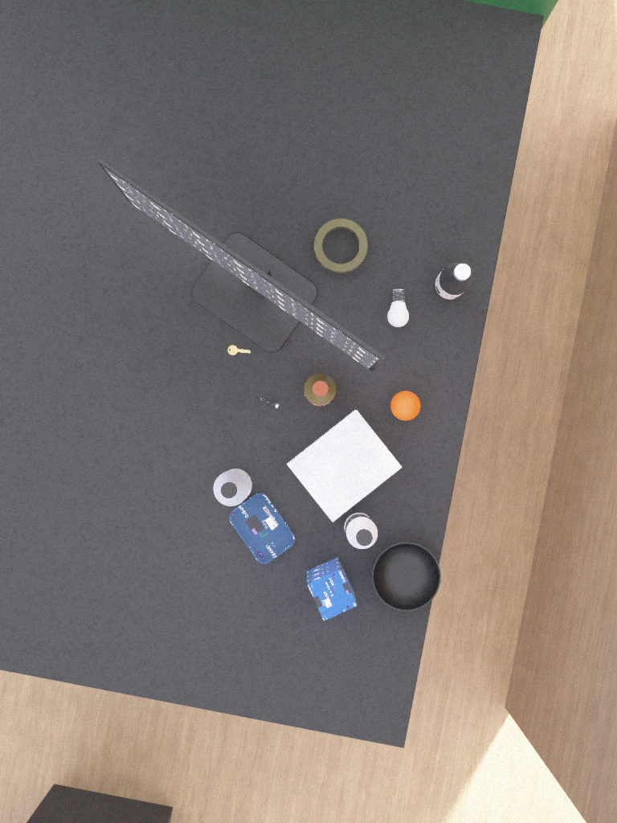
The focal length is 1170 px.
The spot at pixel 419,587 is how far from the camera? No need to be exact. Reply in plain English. The distance from the camera to the spot at pixel 419,587 is 8 ft.
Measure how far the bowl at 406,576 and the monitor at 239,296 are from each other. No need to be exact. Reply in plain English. The distance separating the bowl at 406,576 and the monitor at 239,296 is roughly 2 ft.
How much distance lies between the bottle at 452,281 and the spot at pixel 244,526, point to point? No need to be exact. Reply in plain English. The 3D distance between the bottle at 452,281 and the spot at pixel 244,526 comes to 2 ft.
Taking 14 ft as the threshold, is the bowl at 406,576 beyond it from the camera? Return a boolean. false
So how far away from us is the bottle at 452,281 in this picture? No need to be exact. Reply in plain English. The range from the camera to the bottle at 452,281 is 7 ft.
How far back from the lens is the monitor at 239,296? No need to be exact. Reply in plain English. From where the picture was taken, the monitor at 239,296 is about 8 ft away.
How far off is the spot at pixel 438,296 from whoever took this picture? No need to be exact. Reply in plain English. By my estimate, the spot at pixel 438,296 is 8 ft from the camera.
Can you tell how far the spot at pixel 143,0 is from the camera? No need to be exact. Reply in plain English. The distance from the camera to the spot at pixel 143,0 is 8 ft.
